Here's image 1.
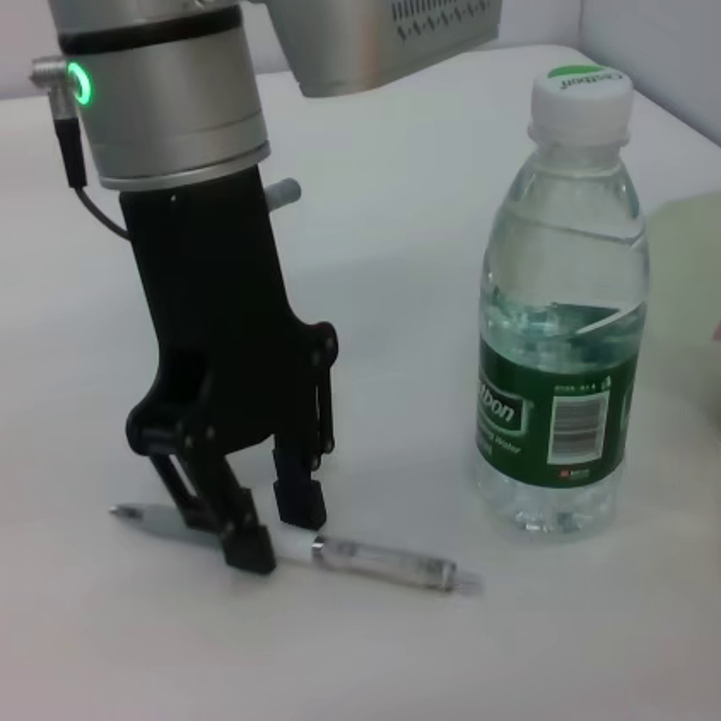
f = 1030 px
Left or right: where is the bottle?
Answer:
right
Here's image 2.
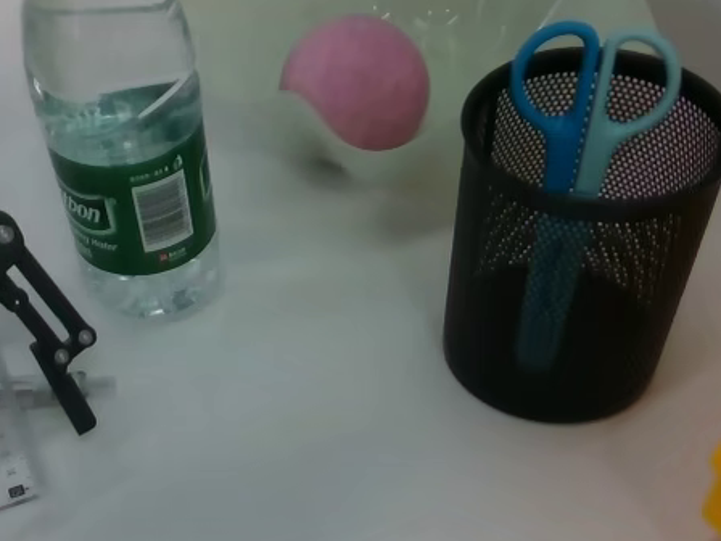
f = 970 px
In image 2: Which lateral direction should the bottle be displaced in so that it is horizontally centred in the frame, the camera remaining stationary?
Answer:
right
